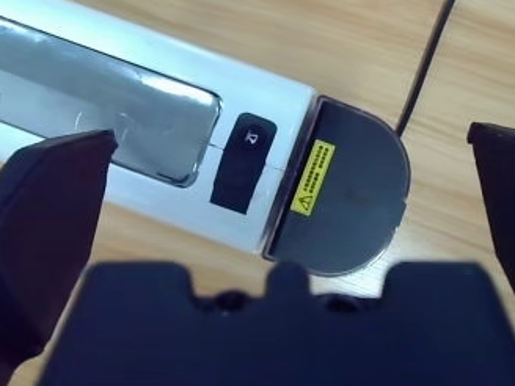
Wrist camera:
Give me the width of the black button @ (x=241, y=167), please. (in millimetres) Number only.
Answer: 19
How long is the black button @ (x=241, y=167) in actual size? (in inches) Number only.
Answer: 1.9
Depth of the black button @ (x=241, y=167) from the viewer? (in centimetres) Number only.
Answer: 22.5
